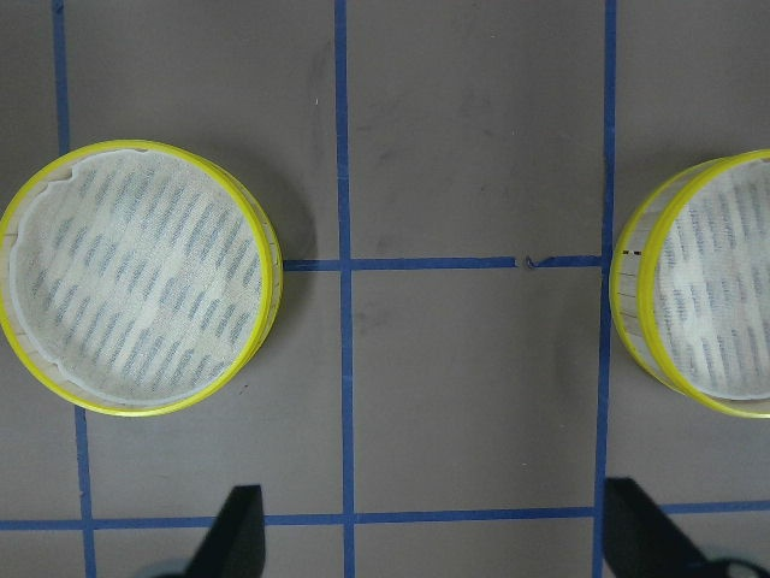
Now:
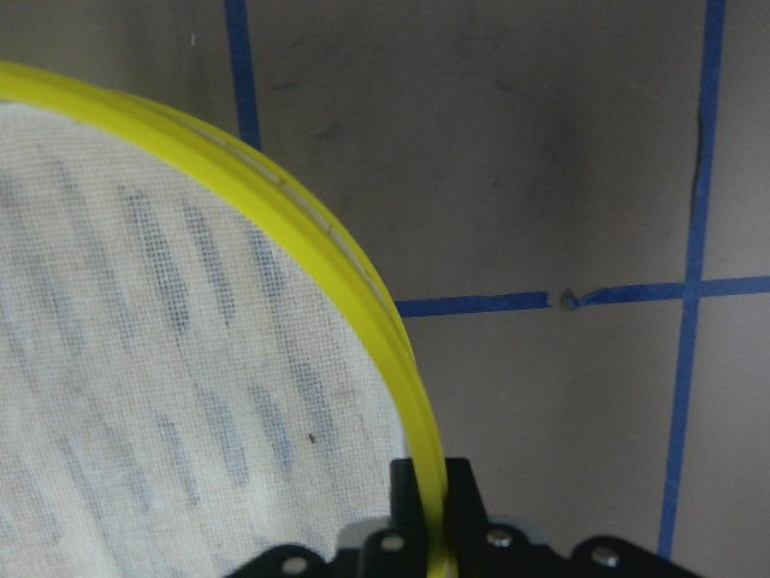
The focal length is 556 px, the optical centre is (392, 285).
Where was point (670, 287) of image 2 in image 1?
[593, 258]
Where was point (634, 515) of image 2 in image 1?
[578, 421]
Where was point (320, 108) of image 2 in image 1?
[383, 141]
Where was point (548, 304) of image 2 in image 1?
[515, 265]
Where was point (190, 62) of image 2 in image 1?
[313, 113]
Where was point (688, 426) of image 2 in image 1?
[611, 356]
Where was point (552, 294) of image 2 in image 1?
[518, 258]
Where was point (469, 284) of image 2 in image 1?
[466, 250]
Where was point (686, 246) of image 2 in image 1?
[601, 232]
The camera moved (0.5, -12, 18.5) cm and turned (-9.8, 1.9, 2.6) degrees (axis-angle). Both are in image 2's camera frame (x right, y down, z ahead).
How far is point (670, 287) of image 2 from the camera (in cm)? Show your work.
Match in image 1: (593, 258)
Lens distortion: small
Without the rotation = (593, 258) rotated by (9.8, -1.9, -2.6) degrees = (573, 153)
Parallax in y = 153 - 287 = -134 px
Pixels from centre = 153 - 285 = -132 px
Depth = (focal length * move down - pixels from centre * move ahead) / parallax = (556 * (-12) - (-132) * 18.5) / (-134) = (-6672 - (-2442)) / (-134) = -4230 / (-134) = 31.6 cm
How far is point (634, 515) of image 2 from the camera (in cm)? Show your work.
Match in image 1: (578, 421)
Lens distortion: small
Without the rotation = (578, 421) rotated by (9.8, -1.9, -2.6) degrees = (557, 315)
Parallax in y = 315 - 515 = -200 px
Pixels from centre = 315 - 285 = 30 px
Depth = (focal length * move down - pixels from centre * move ahead) / parallax = (556 * (-12) - 30 * 18.5) / (-200) = (-6672 - 555) / (-200) = -7227 / (-200) = 36.1 cm
